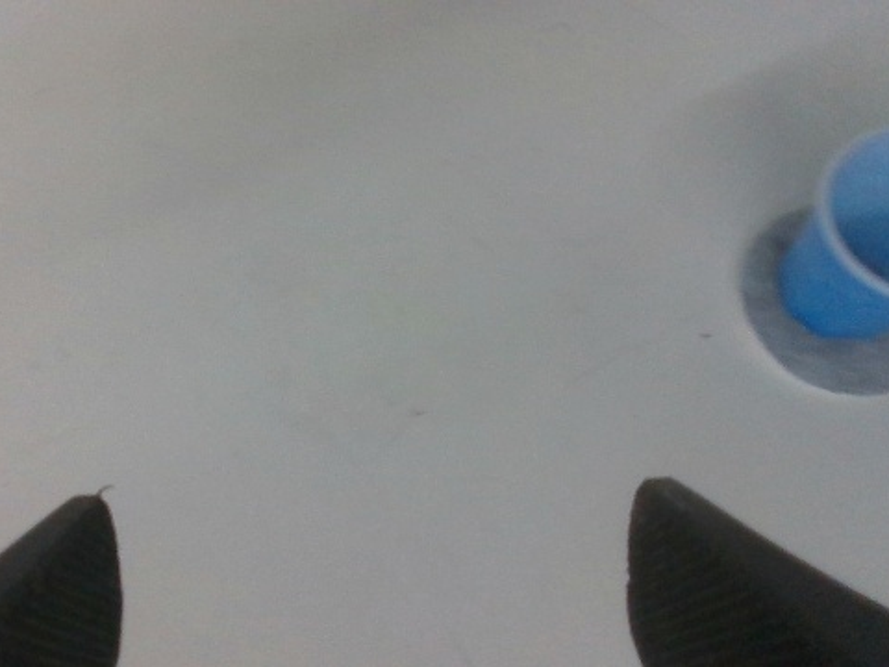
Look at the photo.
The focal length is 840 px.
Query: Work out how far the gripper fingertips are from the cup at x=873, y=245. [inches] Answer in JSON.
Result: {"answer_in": 13.4}
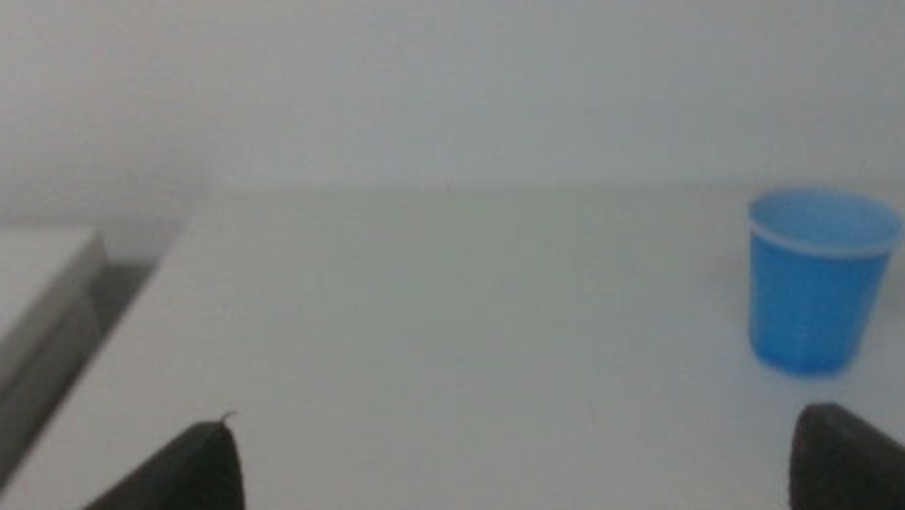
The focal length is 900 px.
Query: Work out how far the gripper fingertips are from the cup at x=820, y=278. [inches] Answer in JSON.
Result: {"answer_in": 13.0}
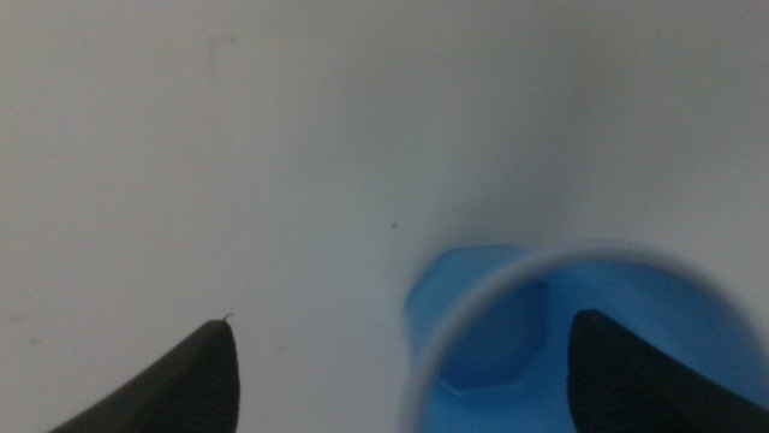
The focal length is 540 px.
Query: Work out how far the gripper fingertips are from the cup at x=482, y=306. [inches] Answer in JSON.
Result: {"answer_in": 2.3}
